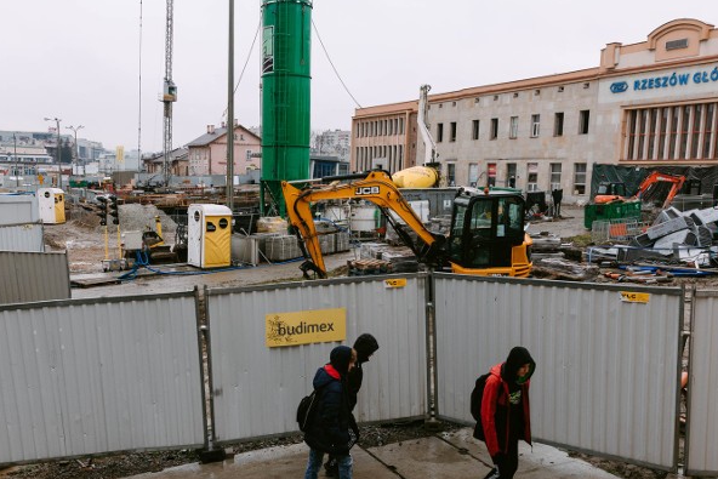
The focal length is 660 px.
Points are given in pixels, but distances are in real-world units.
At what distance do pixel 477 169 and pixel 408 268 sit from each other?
126 ft

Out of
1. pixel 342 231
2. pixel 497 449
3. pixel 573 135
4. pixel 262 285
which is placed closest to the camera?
pixel 497 449

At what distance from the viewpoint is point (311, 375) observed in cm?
711

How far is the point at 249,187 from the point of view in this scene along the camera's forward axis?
6272 centimetres

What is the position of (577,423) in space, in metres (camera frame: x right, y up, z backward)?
(2.17, -1.84, -6.62)

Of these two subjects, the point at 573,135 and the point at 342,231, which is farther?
the point at 573,135

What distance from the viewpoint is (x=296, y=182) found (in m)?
17.5

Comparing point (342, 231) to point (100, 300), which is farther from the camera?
point (342, 231)

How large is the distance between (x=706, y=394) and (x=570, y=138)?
142ft

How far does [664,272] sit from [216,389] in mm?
17120

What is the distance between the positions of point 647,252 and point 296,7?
2161 cm

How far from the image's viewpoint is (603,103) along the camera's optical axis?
44.9m

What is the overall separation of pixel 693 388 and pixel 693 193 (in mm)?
36680

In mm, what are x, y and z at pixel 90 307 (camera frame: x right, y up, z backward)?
(-2690, -678, -6382)

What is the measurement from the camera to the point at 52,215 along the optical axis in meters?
36.1

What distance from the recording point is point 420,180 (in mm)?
39141

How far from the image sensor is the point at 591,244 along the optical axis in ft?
85.3

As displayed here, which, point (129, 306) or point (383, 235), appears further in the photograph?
point (383, 235)

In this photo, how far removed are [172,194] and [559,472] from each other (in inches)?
1741

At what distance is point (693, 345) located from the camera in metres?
6.12

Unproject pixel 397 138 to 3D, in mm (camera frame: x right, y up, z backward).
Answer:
(3692, 9916, -66073)

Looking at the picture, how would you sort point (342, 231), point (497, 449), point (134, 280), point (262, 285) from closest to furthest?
point (497, 449)
point (262, 285)
point (134, 280)
point (342, 231)

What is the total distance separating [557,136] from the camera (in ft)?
158
